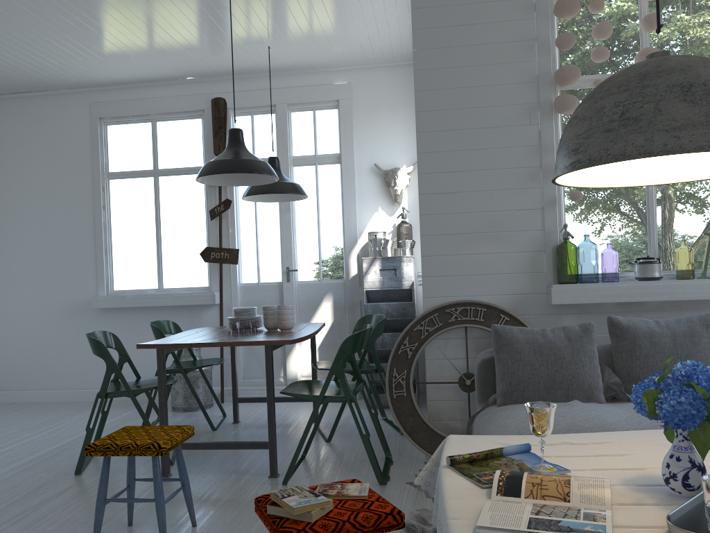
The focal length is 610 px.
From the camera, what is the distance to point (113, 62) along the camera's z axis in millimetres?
6422

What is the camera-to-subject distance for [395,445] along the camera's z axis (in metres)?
4.82

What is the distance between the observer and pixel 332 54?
6459 mm

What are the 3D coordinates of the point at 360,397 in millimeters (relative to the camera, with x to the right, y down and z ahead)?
(65, 1320, 6791)

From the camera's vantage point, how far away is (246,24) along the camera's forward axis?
5619 millimetres

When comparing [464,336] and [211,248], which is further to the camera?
[211,248]

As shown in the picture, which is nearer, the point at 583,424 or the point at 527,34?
the point at 583,424

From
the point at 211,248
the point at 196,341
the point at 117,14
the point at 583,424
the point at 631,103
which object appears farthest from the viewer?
the point at 211,248

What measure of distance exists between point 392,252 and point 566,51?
2745mm

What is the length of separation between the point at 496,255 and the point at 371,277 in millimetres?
2009

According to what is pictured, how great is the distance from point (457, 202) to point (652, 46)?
5.66ft

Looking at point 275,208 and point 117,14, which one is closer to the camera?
point 117,14

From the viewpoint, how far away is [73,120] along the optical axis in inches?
285

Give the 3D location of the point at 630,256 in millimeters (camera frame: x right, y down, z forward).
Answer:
(1928, -148, 4300)

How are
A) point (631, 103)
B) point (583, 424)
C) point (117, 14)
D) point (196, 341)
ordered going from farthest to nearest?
1. point (117, 14)
2. point (196, 341)
3. point (583, 424)
4. point (631, 103)

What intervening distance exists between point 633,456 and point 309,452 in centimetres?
309

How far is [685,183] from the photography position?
425 centimetres

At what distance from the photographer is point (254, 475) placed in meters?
4.21

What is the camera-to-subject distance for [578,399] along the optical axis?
3599 mm

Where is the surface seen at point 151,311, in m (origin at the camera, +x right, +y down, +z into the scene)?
(-2.36, 0.39, 7.14)

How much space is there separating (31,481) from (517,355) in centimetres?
342

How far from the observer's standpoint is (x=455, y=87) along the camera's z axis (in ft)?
14.4

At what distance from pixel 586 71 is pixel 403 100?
8.92ft
